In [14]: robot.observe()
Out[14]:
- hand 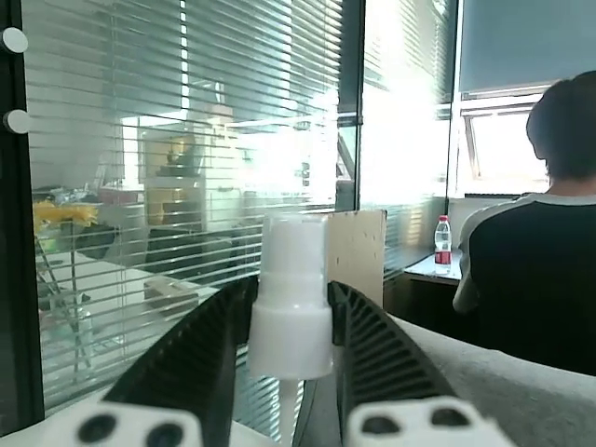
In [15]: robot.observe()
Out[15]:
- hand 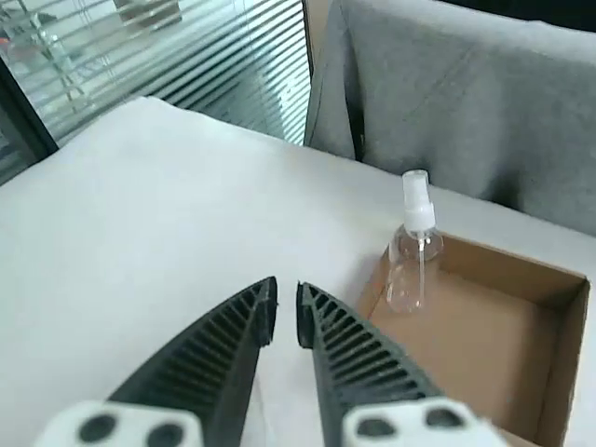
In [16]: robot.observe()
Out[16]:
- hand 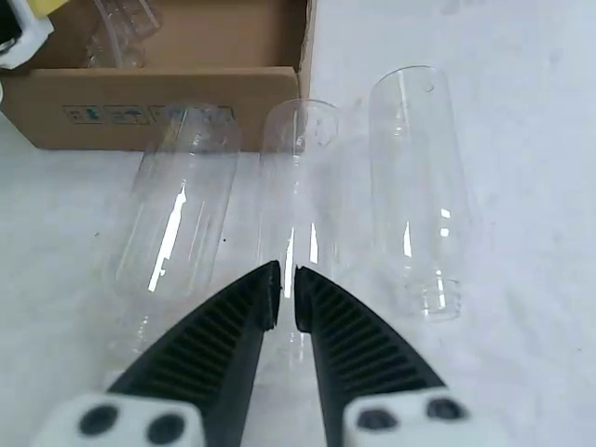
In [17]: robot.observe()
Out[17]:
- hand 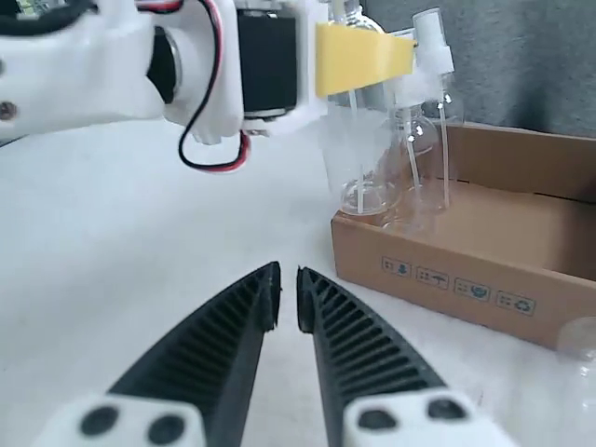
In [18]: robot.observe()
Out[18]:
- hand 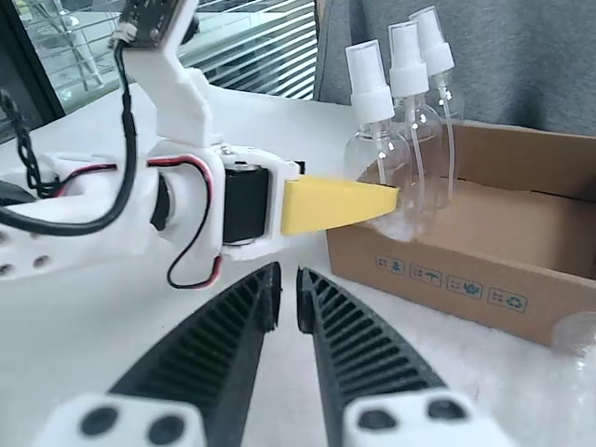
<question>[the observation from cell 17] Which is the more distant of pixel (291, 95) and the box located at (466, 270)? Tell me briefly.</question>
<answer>Farther: the box located at (466, 270)</answer>
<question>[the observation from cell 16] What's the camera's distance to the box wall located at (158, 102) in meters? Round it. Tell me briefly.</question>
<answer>0.2 m or so.</answer>
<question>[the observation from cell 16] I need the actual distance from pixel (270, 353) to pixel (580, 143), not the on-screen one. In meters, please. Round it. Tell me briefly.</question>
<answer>Estimated: 0.2 m.</answer>
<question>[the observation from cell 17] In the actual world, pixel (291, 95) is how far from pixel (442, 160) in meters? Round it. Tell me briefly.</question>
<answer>Roughly 0.2 m.</answer>
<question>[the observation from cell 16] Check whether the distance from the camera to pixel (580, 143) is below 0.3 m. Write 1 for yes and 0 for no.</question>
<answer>1</answer>
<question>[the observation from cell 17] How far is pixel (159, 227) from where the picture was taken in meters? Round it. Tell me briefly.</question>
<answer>Roughly 0.4 m from the viewpoint.</answer>
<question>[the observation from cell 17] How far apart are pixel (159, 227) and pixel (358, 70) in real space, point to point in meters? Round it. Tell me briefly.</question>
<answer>About 0.3 m, straight-line.</answer>
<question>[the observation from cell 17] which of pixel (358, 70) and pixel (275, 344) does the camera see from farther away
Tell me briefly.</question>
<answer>Pixel (275, 344) lies farther out.</answer>
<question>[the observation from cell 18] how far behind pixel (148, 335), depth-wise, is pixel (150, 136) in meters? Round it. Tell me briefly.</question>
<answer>0.3 m farther.</answer>
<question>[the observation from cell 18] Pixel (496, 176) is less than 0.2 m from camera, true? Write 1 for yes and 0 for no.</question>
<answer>0</answer>
